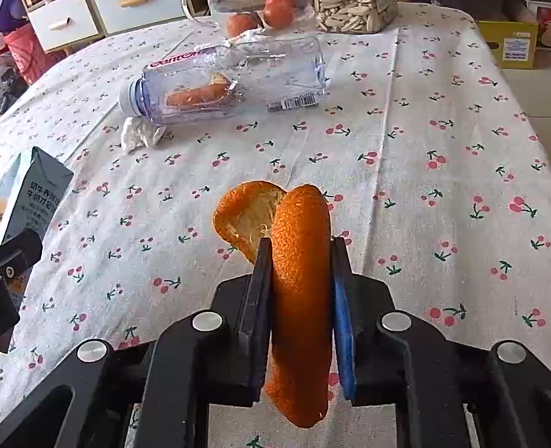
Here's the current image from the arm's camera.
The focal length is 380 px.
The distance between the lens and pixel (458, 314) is 0.17 meters.
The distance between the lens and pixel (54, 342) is 0.21 meters.
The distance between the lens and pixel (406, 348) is 0.07 meters.
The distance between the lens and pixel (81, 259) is 0.25 meters.
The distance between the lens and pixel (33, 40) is 1.25 meters.
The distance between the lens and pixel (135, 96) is 0.30 meters.
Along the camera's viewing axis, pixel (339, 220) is 0.22 meters out.
